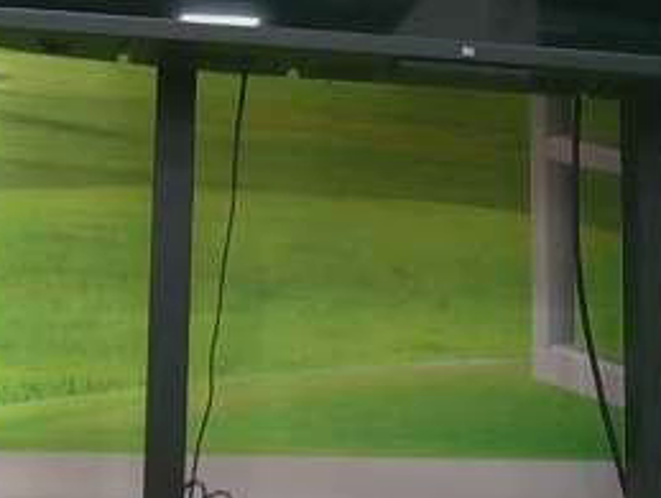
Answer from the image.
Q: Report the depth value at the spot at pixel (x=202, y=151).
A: 1155 millimetres
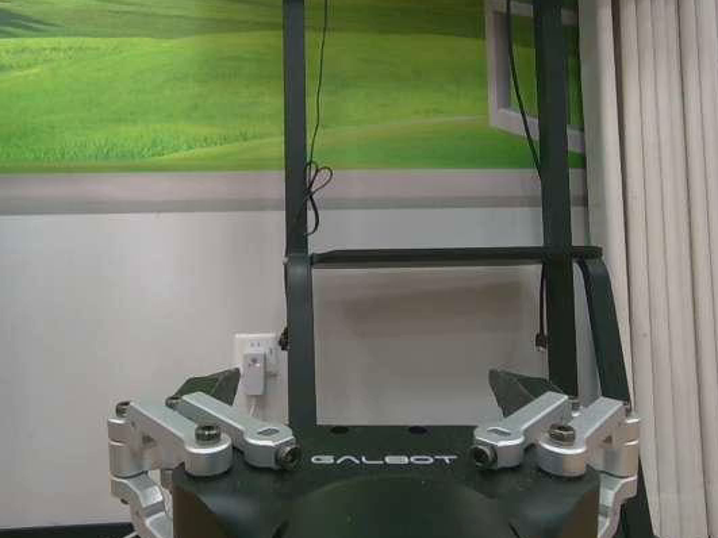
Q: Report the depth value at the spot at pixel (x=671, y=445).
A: 1026 millimetres
